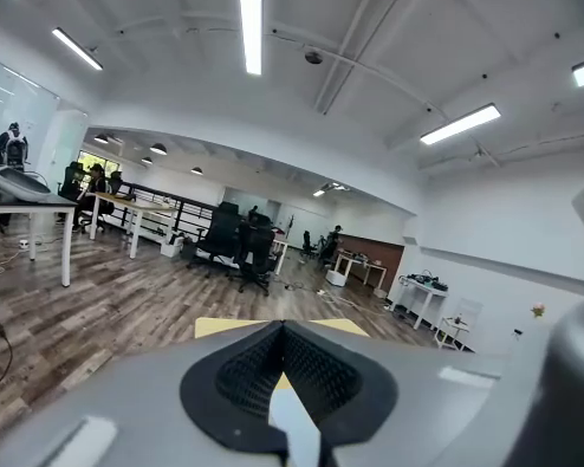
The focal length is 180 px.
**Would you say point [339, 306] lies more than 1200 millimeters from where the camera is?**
Yes

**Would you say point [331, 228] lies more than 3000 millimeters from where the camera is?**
Yes

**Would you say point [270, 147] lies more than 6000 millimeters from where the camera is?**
No

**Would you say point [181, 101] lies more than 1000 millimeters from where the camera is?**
Yes

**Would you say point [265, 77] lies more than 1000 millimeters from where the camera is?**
Yes

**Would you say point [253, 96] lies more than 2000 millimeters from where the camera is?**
Yes

